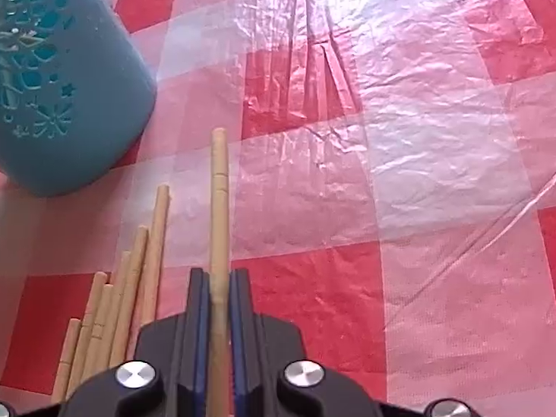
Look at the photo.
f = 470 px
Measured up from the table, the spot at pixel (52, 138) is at 3.5cm.
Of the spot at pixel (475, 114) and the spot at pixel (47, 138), the spot at pixel (475, 114) is lower.
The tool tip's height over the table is 2.9cm.
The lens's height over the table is 14.3cm.
